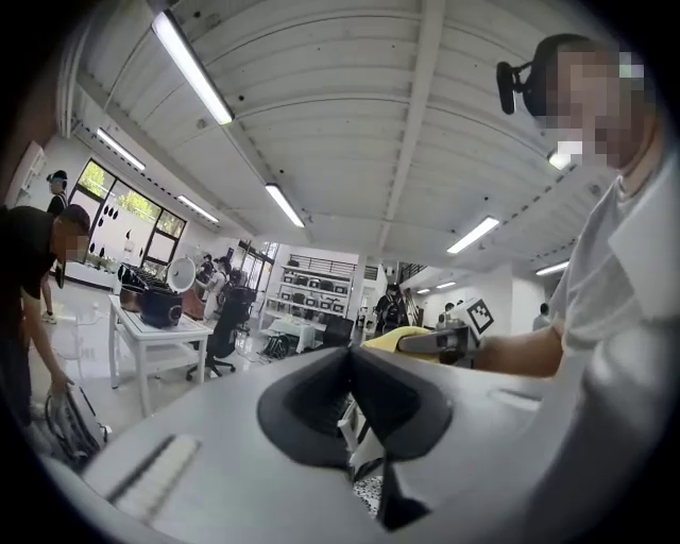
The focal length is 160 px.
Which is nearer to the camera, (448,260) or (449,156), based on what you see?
(449,156)

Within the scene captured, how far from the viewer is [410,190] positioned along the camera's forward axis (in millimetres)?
2032

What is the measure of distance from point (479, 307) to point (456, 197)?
2.354 m

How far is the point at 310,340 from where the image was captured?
117.97 inches

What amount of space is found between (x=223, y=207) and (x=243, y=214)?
0.531 m

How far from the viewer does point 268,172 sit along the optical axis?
208.0 centimetres

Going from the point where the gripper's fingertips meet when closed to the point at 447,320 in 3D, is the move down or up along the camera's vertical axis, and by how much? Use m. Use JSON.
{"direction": "down", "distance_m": 0.048}

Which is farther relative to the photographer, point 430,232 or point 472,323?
point 430,232

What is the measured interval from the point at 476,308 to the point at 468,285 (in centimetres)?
538.0

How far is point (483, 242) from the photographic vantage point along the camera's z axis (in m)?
2.478

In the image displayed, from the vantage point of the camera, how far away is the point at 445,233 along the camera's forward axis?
9.119ft

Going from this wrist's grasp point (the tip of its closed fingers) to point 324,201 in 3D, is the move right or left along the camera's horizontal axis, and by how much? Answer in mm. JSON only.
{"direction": "left", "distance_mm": 355}

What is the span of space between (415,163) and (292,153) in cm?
153.4

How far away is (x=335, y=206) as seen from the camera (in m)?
2.827

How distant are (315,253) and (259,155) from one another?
307.4 centimetres

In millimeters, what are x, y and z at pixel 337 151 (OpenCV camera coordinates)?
(-80, -1417, 1654)

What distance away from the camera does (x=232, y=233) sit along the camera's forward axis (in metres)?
4.137

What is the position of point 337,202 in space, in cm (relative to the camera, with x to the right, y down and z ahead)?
(-11.7, -119.1, 268.8)

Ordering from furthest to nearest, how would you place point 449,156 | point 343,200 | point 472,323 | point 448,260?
point 448,260
point 343,200
point 449,156
point 472,323

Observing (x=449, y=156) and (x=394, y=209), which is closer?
(x=449, y=156)

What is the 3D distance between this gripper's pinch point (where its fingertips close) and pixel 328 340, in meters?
2.795

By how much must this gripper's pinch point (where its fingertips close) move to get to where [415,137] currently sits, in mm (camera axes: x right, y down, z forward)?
(633, -1236, 1004)

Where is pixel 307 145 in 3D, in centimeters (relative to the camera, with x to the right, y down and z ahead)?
(-43.5, -149.7, 160.5)

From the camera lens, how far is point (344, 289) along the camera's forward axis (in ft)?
11.974

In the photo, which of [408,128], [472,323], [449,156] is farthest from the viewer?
[449,156]

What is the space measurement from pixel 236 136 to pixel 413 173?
218.0 cm

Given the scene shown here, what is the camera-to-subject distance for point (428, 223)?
2656 millimetres
